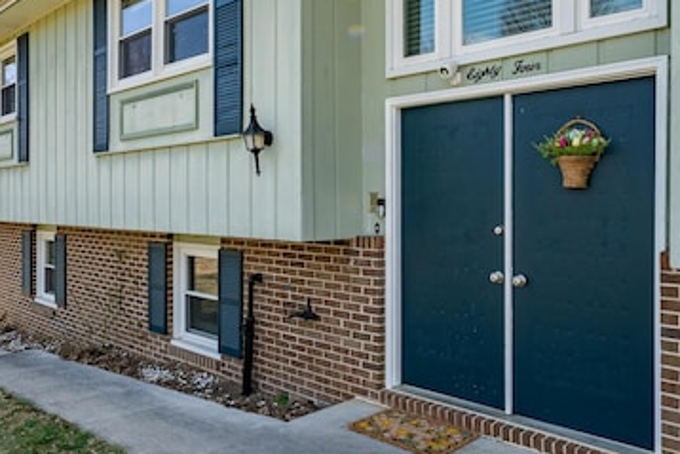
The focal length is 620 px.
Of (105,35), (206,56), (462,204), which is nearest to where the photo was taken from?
(462,204)

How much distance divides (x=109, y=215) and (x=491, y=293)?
4.51m

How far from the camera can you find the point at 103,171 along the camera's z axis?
23.0 feet

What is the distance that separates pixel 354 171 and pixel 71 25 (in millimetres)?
4882

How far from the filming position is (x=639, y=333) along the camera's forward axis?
135 inches

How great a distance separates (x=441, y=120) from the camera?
4.41 m

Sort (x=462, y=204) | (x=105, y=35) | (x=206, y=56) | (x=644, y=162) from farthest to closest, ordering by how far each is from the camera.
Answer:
(x=105, y=35), (x=206, y=56), (x=462, y=204), (x=644, y=162)

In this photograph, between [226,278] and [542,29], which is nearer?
[542,29]

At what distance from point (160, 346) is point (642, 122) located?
18.7 feet

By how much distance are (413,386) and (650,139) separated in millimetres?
2485

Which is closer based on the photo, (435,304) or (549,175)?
(549,175)

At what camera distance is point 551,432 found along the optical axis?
3.80 meters

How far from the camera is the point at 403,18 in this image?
181 inches

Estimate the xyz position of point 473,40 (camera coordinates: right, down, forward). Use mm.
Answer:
(926, -1279, 4185)

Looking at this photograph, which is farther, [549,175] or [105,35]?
[105,35]

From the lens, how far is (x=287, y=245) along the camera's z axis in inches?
218

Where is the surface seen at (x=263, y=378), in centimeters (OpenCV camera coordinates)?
(-69, 140, 581)

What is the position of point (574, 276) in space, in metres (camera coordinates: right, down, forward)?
(1.44, 0.30, 3.69)

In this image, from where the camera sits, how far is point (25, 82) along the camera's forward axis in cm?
882

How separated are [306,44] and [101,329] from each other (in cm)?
538

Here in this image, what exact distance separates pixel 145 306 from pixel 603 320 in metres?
5.50

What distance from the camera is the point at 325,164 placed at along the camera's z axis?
15.4 feet

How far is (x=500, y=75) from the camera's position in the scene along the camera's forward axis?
13.1ft
